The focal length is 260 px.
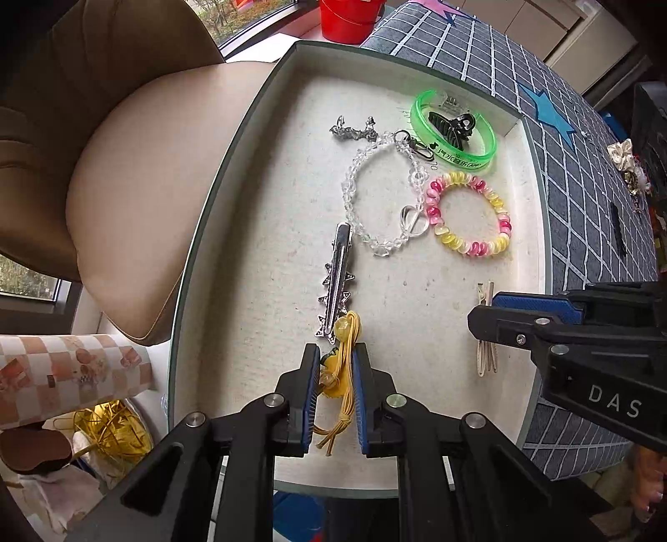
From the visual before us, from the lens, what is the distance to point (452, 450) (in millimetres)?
62

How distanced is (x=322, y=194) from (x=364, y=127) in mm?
65

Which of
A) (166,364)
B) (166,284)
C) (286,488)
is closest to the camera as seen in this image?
(286,488)

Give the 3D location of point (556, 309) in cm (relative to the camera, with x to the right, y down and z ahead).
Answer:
(11.3, 1.3, 9.6)

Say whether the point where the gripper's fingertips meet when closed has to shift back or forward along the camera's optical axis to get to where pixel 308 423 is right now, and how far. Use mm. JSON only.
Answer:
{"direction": "back", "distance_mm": 58}

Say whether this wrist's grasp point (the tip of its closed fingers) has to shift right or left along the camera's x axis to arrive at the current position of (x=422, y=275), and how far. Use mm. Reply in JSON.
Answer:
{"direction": "right", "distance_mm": 52}

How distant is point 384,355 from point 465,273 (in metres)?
0.075

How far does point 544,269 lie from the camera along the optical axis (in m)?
0.133

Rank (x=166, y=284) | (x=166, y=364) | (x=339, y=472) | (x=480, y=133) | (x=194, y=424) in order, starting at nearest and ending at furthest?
(x=194, y=424), (x=339, y=472), (x=480, y=133), (x=166, y=284), (x=166, y=364)

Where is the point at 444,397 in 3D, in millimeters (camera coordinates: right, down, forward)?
(68, 71, 141)

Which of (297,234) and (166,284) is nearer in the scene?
(297,234)

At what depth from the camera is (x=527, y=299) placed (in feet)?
0.370

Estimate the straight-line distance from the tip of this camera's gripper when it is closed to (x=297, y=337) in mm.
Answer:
23

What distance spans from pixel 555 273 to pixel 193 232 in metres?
0.374

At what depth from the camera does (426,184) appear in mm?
157

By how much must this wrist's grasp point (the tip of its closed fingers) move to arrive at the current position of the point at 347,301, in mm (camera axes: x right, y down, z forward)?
(7, -26, 12)

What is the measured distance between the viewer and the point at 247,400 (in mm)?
131

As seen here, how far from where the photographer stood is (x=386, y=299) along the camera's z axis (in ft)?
0.474

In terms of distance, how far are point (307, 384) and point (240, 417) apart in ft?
0.094

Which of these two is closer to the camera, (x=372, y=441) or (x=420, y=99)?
(x=372, y=441)

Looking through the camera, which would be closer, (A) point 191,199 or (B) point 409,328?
(B) point 409,328

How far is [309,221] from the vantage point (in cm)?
14.6

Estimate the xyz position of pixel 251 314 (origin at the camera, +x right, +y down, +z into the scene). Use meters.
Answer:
(-0.047, 0.017, 0.137)

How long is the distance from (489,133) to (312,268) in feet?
0.611

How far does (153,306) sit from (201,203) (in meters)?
0.134

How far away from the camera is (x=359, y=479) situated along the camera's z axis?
0.401 ft

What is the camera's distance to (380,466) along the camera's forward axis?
0.129 metres
